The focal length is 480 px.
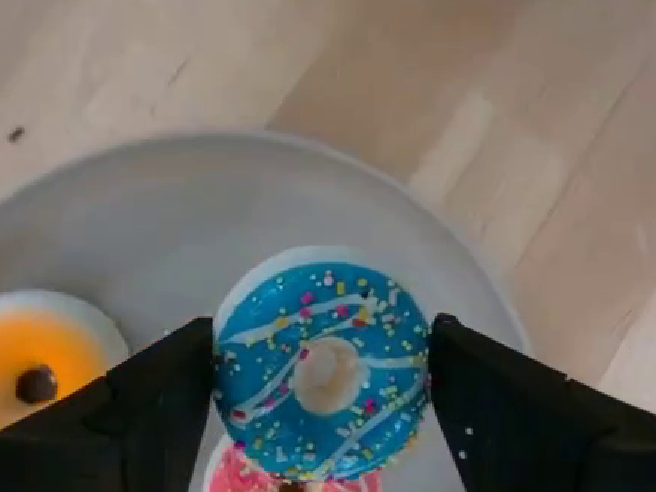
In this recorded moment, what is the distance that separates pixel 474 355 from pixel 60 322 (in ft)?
0.304

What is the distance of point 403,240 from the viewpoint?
0.472 ft

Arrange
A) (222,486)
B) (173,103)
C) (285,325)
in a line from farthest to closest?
(173,103) → (222,486) → (285,325)

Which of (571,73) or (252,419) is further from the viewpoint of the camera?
(571,73)

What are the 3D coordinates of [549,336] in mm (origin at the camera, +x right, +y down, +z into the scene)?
(71, 29, 162)

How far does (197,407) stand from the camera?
0.084 meters

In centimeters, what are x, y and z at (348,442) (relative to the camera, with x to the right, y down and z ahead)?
(0.4, 3.8, 9.4)

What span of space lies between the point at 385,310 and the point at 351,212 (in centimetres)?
5.3

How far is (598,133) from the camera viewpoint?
0.171 meters

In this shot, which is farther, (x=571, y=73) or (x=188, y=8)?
(x=571, y=73)

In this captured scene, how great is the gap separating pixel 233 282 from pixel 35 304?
0.051m

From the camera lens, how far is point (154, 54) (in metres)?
0.139

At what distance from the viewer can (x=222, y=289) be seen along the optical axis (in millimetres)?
136

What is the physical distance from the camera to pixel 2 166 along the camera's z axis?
127 mm

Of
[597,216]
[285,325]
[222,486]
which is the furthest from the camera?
[597,216]

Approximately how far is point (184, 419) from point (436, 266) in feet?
0.296

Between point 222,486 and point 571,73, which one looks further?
point 571,73

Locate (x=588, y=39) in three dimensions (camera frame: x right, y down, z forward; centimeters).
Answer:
(8.7, -6.9, 17.2)

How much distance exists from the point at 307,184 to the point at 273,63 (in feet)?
0.135

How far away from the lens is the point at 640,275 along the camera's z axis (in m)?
0.171

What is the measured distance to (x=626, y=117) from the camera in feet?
0.569

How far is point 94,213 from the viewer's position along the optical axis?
123mm

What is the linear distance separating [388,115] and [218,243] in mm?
67
